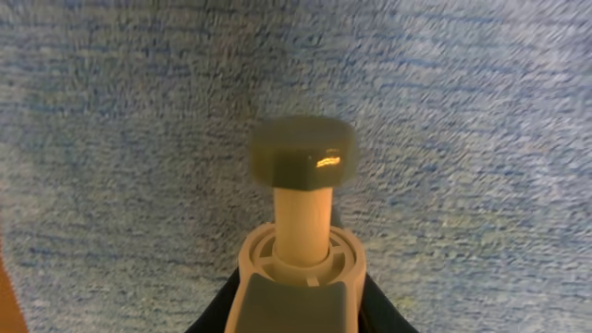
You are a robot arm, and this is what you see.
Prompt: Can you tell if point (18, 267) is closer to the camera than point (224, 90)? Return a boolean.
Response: False

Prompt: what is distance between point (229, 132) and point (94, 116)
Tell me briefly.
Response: Just about 5.6 centimeters.

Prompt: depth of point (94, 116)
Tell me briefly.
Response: Around 12.0 centimeters.

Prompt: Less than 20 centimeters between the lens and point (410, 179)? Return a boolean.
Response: True

